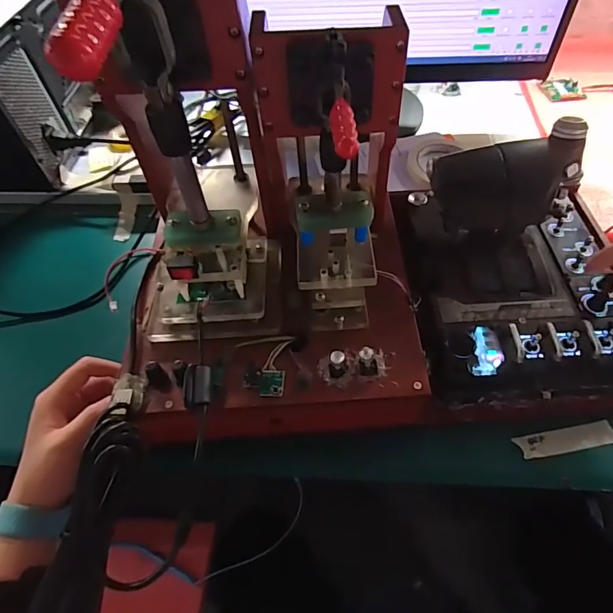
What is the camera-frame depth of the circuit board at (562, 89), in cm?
69.9
